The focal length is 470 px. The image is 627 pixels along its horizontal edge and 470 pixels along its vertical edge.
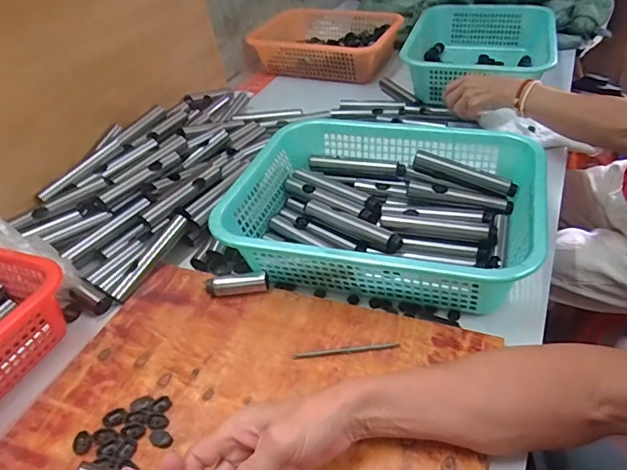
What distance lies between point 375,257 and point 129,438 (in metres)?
0.30

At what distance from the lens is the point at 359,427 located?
0.40 m

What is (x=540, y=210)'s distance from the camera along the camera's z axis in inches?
20.29

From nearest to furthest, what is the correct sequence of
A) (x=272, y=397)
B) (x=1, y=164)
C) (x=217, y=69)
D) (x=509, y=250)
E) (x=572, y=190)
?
(x=272, y=397)
(x=509, y=250)
(x=1, y=164)
(x=572, y=190)
(x=217, y=69)

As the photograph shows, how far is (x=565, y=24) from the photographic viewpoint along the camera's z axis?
108.5 cm

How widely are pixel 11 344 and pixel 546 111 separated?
770mm

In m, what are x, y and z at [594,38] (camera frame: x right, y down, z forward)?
(0.698, -0.487, 1.102)

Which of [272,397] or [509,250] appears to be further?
[509,250]

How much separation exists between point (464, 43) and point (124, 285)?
3.174 feet

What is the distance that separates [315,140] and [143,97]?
1.197 ft

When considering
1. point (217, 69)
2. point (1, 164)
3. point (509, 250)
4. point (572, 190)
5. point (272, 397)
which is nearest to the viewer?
point (272, 397)

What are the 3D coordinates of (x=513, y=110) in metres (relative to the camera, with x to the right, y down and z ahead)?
(0.353, -0.219, 0.792)

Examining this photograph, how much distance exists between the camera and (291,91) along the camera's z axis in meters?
1.07

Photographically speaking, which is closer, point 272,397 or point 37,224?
point 272,397

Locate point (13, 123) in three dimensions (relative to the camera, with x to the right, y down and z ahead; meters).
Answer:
(-0.417, -0.155, 0.718)

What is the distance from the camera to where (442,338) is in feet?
1.64

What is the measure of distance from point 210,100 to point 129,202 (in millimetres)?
370

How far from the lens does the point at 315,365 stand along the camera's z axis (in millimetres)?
497

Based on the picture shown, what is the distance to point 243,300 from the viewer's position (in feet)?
1.93

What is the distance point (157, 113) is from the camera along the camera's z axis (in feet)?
2.83

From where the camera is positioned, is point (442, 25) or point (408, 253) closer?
point (408, 253)

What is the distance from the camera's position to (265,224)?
0.66 metres

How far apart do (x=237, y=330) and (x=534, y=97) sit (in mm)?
572
